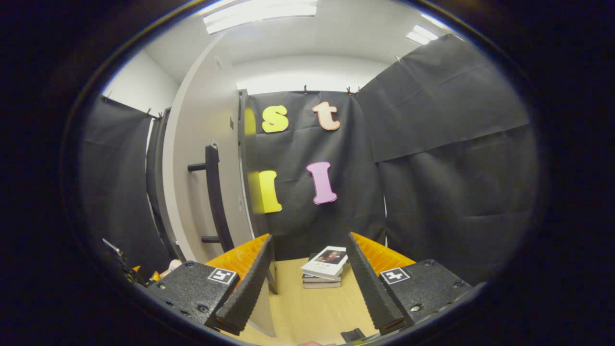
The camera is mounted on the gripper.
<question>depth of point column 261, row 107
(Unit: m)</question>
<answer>around 0.981 metres</answer>
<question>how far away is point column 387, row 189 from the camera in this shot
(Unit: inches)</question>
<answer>around 33.7 inches</answer>
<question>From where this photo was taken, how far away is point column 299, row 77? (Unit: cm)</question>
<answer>around 104.1 centimetres</answer>
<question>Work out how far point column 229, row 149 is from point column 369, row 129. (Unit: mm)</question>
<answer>around 892 millimetres</answer>
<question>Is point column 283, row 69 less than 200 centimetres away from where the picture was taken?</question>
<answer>yes</answer>
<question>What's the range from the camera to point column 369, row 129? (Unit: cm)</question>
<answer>around 92.8 centimetres</answer>
